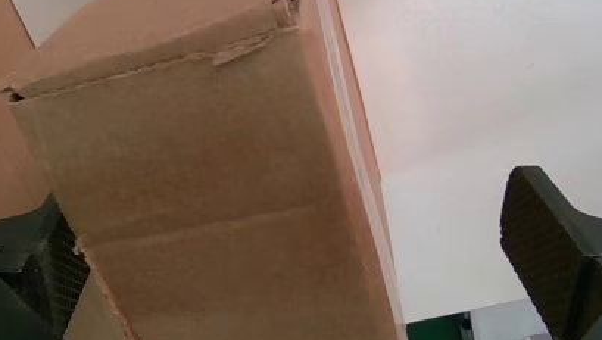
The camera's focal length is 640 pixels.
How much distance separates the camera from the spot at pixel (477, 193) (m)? 0.401 m
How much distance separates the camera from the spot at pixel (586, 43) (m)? 0.347 m
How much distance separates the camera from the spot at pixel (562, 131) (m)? 0.377 m
